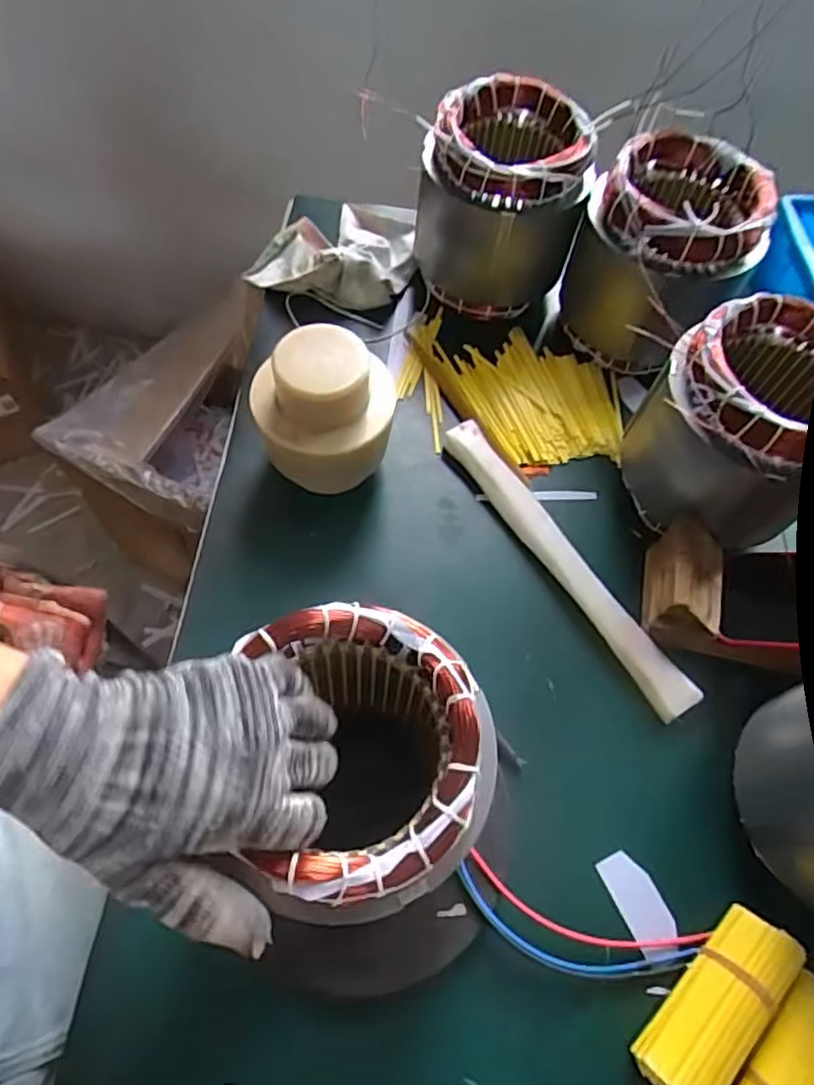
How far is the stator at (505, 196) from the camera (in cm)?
65.4
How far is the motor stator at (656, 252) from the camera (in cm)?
62.7
